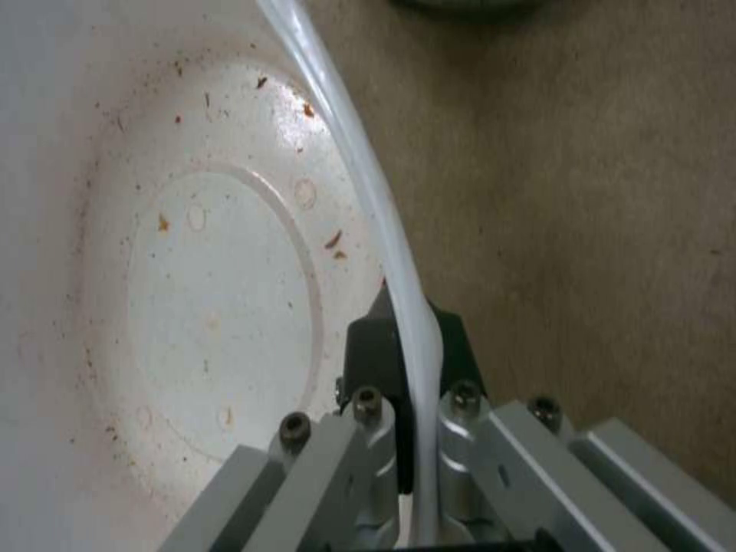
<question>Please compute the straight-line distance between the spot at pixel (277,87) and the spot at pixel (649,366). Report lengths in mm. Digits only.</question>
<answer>671</answer>
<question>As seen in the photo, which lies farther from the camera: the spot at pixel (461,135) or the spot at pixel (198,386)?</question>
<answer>spot at pixel (461,135)</answer>
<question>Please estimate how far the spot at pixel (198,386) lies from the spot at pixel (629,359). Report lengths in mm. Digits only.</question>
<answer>657</answer>
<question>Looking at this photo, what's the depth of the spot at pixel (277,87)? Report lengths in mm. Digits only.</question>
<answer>167</answer>
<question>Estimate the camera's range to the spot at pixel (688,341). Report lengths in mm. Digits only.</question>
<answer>569</answer>
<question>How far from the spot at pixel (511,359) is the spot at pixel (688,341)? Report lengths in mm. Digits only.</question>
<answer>257</answer>
